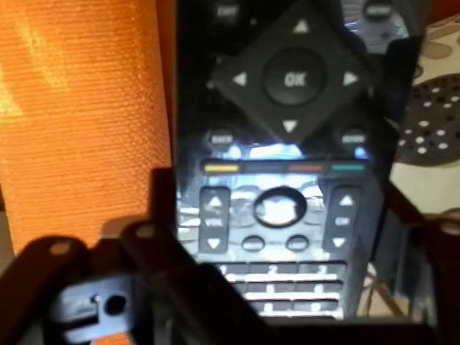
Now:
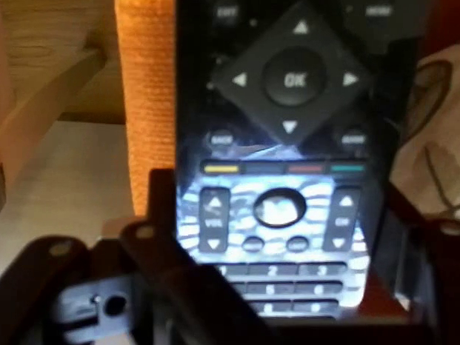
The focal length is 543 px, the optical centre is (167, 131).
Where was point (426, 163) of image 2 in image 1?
hidden
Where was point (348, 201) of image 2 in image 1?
moved
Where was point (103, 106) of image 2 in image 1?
hidden
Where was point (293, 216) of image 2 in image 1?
moved
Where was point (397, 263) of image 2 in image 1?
on the gripper
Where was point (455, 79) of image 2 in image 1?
hidden
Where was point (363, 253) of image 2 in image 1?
moved
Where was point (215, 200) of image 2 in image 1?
moved
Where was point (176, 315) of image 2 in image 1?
on the gripper
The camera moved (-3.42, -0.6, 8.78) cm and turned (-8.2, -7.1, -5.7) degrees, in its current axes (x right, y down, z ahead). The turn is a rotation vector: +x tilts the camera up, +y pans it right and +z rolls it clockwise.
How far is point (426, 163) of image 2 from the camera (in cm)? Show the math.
In image 1: hidden, so can't triangulate
Estimated depth ≈ 25.3 cm
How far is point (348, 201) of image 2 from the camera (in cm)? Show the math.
In image 1: it moved, so can't triangulate
Estimated depth ≈ 14.2 cm
